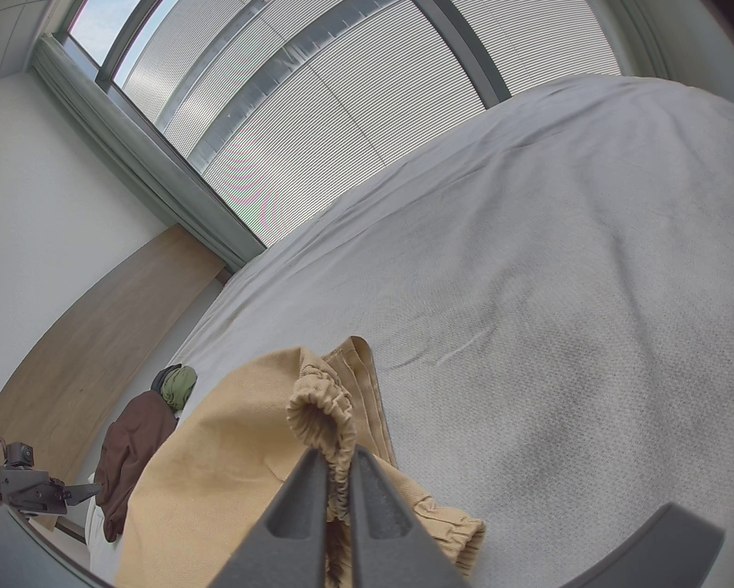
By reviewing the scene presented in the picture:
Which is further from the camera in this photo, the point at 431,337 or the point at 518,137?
the point at 518,137

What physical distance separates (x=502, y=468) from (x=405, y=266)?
0.677ft

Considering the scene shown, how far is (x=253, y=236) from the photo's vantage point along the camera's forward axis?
1.271 metres

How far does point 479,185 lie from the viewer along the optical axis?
307 millimetres

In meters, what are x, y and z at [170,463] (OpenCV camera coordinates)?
(-0.131, 0.113, 0.105)

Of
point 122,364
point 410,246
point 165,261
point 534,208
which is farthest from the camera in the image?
point 165,261

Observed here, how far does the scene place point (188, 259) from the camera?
3.574ft

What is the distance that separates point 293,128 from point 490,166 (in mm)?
1006

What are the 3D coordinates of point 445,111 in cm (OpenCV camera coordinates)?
(36.3, -80.8, 92.5)

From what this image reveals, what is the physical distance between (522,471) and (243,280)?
3.438ft

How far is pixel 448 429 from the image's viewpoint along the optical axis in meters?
0.114

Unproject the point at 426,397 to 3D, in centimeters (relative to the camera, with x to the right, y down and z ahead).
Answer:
(3.7, 6.1, 13.6)

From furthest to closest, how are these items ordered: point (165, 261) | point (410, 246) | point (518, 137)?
point (165, 261)
point (518, 137)
point (410, 246)

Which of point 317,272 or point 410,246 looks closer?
point 410,246

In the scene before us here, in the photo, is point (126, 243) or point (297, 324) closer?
point (297, 324)

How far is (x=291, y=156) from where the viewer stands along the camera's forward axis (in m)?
1.051

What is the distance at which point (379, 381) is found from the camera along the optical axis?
6.53 inches

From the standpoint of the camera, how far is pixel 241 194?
1.148 m

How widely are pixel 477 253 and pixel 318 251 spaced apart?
37.0cm

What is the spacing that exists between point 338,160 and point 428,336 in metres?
1.124

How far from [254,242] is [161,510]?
133.2cm

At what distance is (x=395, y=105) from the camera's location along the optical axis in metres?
0.920

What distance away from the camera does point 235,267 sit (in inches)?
50.38
